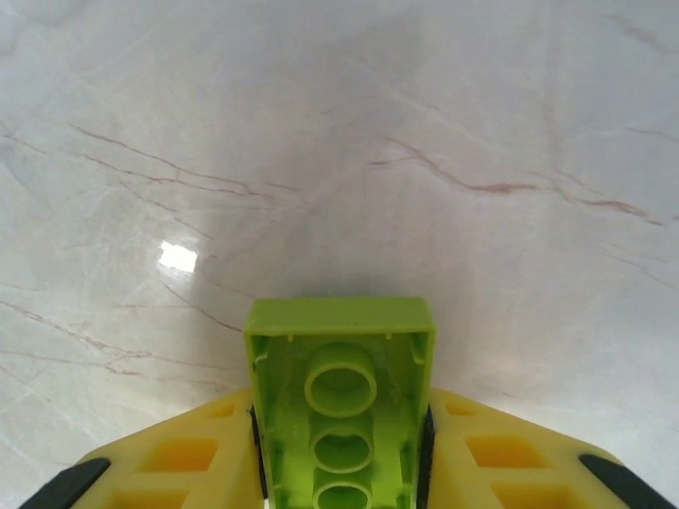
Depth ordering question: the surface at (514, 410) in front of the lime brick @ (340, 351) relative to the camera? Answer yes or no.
No.

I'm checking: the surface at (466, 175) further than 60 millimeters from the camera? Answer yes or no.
Yes.

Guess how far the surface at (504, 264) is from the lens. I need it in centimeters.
Roughly 8.3 centimeters.

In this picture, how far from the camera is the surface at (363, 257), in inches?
Roughly 3.2 inches.

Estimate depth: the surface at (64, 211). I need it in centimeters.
Roughly 7.7 centimeters.

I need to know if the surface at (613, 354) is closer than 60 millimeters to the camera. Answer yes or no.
No.

